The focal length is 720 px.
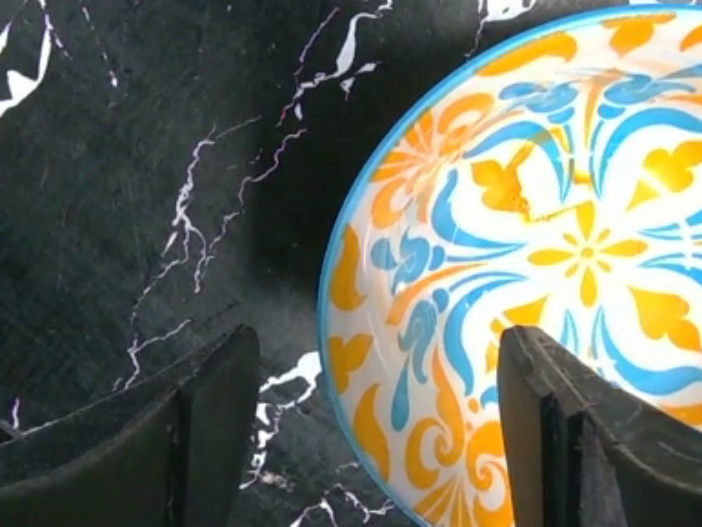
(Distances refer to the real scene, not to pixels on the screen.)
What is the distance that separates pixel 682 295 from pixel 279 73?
4.49 inches

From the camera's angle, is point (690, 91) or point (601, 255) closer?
point (690, 91)

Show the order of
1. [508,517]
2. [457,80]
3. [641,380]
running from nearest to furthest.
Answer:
[457,80]
[508,517]
[641,380]

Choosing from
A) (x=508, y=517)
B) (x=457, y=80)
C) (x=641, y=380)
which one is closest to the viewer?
(x=457, y=80)

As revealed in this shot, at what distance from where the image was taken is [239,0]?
170 millimetres

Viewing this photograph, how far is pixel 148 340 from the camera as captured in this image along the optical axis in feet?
0.669

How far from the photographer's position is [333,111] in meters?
0.177

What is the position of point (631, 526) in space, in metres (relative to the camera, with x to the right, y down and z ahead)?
(0.027, 0.026, 0.067)

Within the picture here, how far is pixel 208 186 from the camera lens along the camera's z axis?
0.187 m

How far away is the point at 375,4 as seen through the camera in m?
0.167

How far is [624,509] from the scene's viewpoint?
2.75 inches

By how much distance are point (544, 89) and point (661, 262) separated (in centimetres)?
6.2

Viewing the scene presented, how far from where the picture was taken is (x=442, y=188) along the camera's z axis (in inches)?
6.30

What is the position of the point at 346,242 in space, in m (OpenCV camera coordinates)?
(-0.001, -0.004, 0.132)

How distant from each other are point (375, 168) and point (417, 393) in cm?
5.9

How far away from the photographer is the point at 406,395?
0.516 ft

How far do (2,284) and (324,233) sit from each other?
0.089 m

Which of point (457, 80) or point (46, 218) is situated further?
point (46, 218)

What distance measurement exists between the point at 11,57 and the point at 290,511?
0.147 m

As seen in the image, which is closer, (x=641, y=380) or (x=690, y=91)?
(x=690, y=91)

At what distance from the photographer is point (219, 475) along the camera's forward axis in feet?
0.406

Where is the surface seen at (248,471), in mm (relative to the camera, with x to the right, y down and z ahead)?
(-30, 62, 217)

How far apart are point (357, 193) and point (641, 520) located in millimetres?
77
